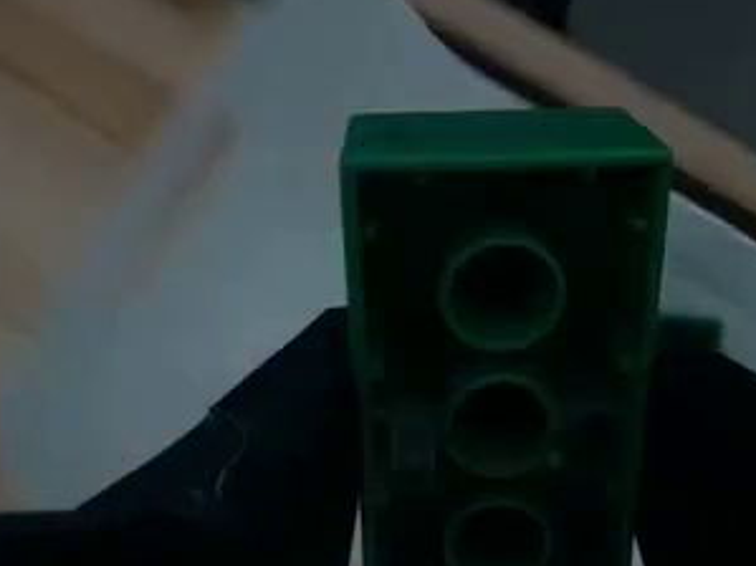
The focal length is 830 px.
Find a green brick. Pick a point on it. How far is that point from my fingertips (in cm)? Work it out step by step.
Where the fingertips would meet: at (493, 340), depth ~ 10.9 cm
Green brick: at (501, 200), depth ~ 8.1 cm
Forward = object depth - fingertip depth = 8.1 - 10.9 = -2.8 cm
Right of the fingertips ~ -0.2 cm
Down from the fingertips ~ -1.9 cm
Distance = sqrt(forward**2 + right**2 + down**2) = sqrt((-2.8)**2 + (-0.2)**2 + (-1.9)**2) = 3.4 cm
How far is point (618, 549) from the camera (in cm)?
9.2
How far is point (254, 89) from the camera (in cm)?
19.1
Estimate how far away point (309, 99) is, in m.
0.198
